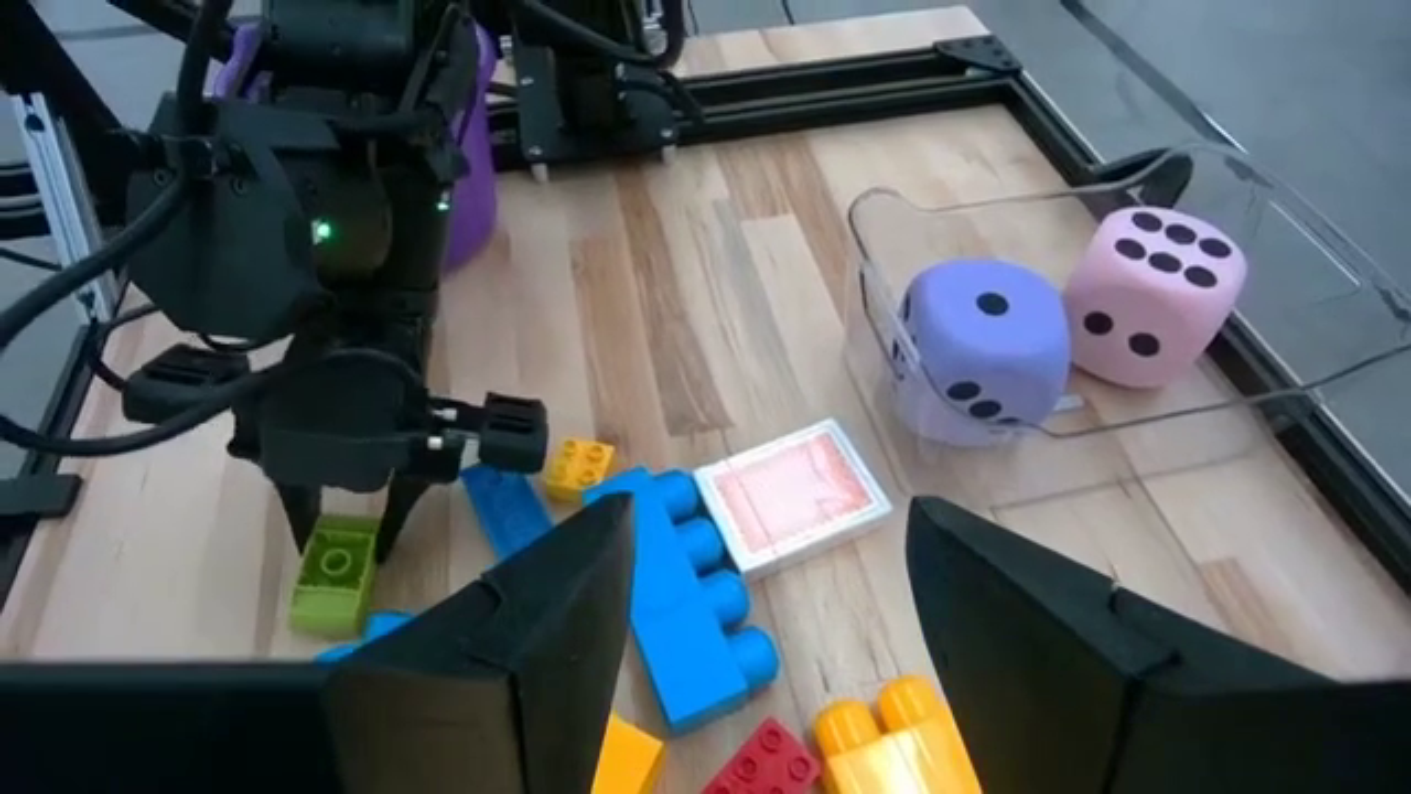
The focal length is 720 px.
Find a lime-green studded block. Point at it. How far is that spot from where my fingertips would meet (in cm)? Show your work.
Where the fingertips would meet: pixel (776, 521), depth ≈ 10.9 cm
Lime-green studded block: pixel (340, 565), depth ≈ 37.1 cm
Ahead = object depth − fingertip depth = 37.1 − 10.9 = 26.2 cm
Right of the fingertips ≈ -20.1 cm
Down from the fingertips ≈ 6.8 cm
Distance = √(ahead² + right² + down²) = √(26.2² + (-20.1)² + 6.8²) = 33.7 cm
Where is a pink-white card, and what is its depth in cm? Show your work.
Position in the image: (790, 495)
Edge pixels: (719, 526), (865, 468)
Apparent size = √((865 − 719)² + (526 − 468)²) = 157 px
Physical size ≈ 8.8 cm
Distance from the camera = focal length × physical size ÷ apparent size = 720 × 8.8 ÷ 157 = 40.4 cm
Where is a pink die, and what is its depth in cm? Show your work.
Position in the image: (1158, 279)
Edge pixels: (1104, 378), (1194, 218)
Apparent size = √((1194 − 1104)² + (378 − 218)²) = 184 px
Physical size ≈ 10.5 cm
Distance from the camera = focal length × physical size ÷ apparent size = 720 × 10.5 ÷ 184 = 41.1 cm
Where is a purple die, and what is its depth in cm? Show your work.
Position in the image: (982, 307)
Edge pixels: (983, 261), (983, 444)
Apparent size = 444 − 261 = 183 px
Physical size ≈ 10.3 cm
Distance from the camera = focal length × physical size ÷ apparent size = 720 × 10.3 ÷ 183 = 40.5 cm
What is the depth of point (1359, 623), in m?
0.363
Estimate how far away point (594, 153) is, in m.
0.580
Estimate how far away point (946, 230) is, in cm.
43.7
